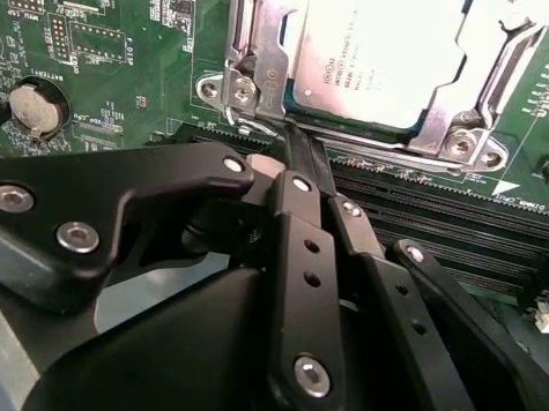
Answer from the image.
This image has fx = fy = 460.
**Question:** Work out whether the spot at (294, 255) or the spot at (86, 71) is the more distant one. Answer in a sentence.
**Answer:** Comparing how far the spot at (294, 255) and the spot at (86, 71) are from the camera, the farther is the spot at (86, 71).

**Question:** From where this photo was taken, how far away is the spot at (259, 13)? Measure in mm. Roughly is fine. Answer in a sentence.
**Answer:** The distance between the lens and the spot at (259, 13) is 128 mm.

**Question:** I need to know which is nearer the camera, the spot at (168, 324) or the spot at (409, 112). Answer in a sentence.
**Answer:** In the depth comparison of the spot at (168, 324) and the spot at (409, 112), the closer one is the spot at (168, 324).

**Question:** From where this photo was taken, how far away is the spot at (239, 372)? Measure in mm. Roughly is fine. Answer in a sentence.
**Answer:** The estimated depth of the spot at (239, 372) from the camera is 70 mm.

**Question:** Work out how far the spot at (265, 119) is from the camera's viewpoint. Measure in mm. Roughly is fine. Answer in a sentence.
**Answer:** Along the camera's viewing axis, the spot at (265, 119) is 153 mm out.

